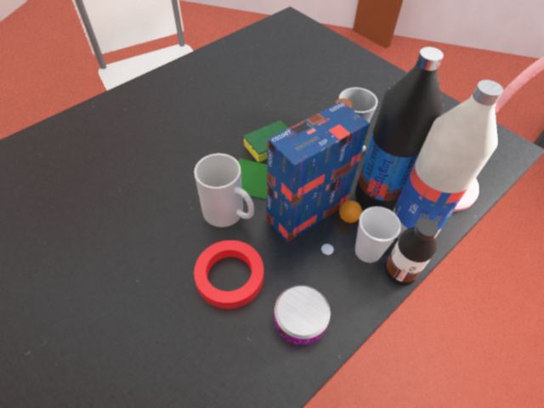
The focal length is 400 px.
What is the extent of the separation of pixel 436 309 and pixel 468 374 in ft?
0.845

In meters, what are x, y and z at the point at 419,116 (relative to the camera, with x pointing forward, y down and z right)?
(0.566, -0.126, 0.210)

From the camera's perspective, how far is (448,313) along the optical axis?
1.626 metres

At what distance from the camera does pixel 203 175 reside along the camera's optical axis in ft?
2.303

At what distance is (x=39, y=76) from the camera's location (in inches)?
97.71

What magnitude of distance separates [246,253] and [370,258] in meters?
0.211

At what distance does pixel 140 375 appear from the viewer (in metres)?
0.577

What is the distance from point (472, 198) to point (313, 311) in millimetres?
397

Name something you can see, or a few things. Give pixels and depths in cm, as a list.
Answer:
- bottle [412,252]: 59.1 cm
- box [313,168]: 58.6 cm

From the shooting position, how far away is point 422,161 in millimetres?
592

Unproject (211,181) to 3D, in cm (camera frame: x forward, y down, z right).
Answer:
(73.1, -4.1, -11.2)

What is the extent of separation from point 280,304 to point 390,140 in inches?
12.01

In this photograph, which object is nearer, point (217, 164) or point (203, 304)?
point (203, 304)

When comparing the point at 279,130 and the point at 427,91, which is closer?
the point at 427,91

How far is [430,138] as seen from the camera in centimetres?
56.2

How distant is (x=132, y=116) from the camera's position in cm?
90.3

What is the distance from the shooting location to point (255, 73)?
3.299 ft
